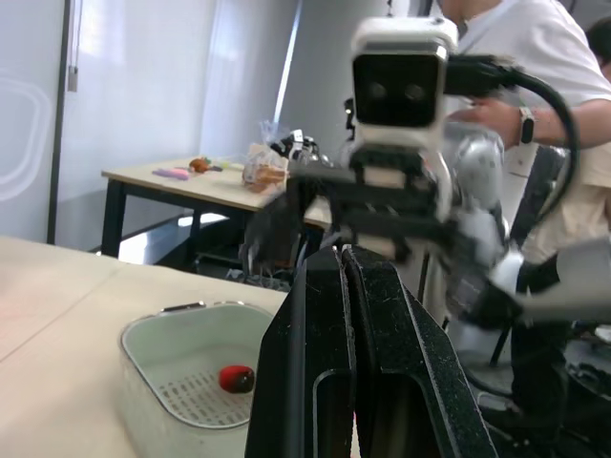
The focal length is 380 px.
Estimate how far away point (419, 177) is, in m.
0.18
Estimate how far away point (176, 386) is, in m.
0.34
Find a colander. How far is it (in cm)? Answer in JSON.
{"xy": [191, 385], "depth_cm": 34.8}
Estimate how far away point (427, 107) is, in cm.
17.5
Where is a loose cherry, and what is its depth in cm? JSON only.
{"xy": [236, 380], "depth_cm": 35.9}
